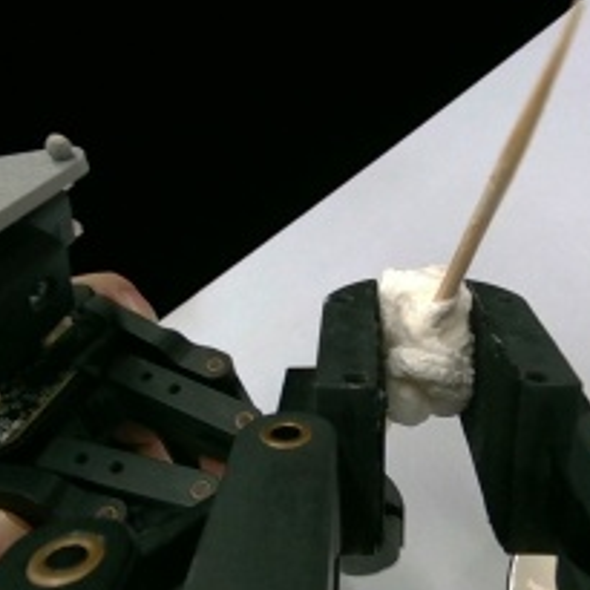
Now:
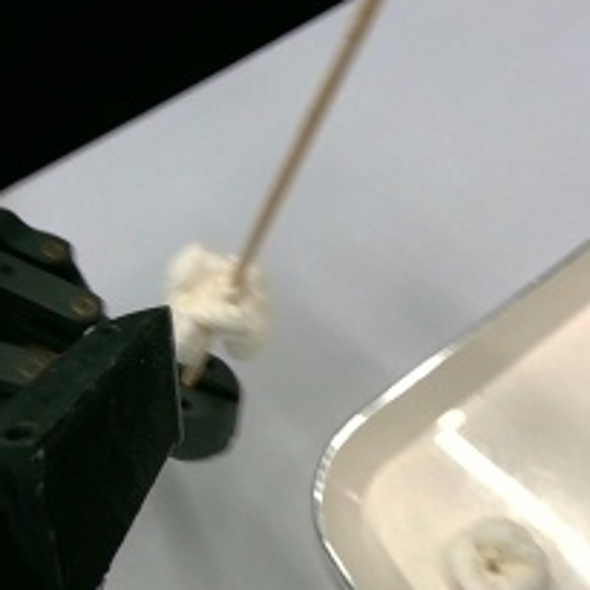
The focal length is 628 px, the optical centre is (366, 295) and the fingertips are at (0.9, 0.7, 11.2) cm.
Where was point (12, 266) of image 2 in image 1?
[180, 384]
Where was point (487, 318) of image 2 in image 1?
out of view
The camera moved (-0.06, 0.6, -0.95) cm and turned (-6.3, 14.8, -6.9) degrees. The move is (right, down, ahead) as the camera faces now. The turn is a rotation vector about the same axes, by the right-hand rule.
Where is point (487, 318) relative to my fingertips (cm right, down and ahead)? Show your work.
Match in image 1: out of view, so can't triangulate
Estimated depth ≈ 19.7 cm
Right of the camera = (x − centre x) × depth / focal length = (487 − 366) × 19.7 / 628 = 3.8 cm
Down from the camera = (y − centre y) × depth / focal length = (318 − 295) × 19.7 / 628 = 0.7 cm
Offset = (right, down, depth) − fingertips = (3.8, 0.7, 19.7) − (0.9, 0.7, 11.2) = (2.9, 0.0, 8.5) cm
Between the fingers? no
